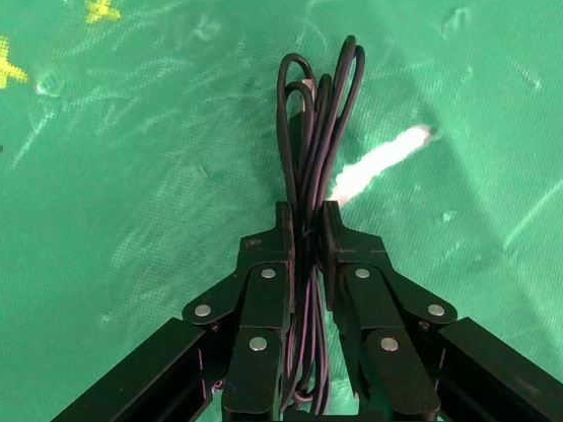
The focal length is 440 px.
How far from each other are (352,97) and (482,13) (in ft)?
0.199

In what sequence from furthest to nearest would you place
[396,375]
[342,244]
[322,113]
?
[322,113]
[342,244]
[396,375]

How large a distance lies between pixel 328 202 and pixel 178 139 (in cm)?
5.7

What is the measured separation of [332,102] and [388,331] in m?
0.087

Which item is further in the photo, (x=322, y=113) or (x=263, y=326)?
(x=322, y=113)

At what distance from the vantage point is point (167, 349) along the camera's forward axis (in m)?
0.088

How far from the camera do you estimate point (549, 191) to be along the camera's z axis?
166 millimetres

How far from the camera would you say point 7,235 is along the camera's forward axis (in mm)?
152

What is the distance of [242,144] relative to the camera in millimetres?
158

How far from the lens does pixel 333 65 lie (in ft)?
0.520

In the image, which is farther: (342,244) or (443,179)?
(443,179)

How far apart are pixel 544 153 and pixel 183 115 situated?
13.5 cm

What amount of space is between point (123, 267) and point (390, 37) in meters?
0.126

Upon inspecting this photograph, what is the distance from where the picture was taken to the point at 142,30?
15.4 cm

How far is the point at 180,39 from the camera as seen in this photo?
0.509 feet

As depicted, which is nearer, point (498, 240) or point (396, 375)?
point (396, 375)

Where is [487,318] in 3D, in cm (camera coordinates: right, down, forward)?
(7.8, 4.0, 16.6)

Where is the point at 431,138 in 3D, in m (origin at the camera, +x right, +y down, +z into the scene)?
(0.055, -0.027, 0.162)

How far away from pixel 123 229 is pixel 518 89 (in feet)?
0.504

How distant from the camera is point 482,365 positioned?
3.28 inches

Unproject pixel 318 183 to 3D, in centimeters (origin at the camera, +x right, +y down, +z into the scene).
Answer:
(1.2, -0.9, 15.0)

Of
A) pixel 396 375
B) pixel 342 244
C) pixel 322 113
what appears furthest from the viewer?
pixel 322 113

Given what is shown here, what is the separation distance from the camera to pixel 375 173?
0.525ft
